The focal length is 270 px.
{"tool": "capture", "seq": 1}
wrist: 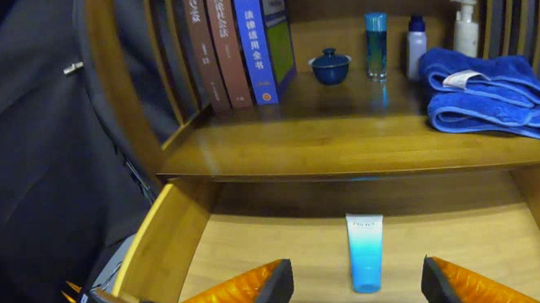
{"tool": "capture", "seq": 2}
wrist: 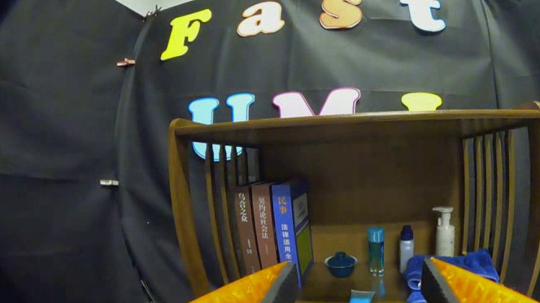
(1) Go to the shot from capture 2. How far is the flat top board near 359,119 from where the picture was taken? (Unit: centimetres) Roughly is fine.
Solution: 31
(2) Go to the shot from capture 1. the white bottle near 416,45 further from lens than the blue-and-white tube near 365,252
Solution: Yes
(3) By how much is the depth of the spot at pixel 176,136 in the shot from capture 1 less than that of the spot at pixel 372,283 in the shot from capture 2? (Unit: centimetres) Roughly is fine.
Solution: 8
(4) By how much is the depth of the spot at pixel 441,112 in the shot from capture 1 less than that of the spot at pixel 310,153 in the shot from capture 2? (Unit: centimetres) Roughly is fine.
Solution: 40
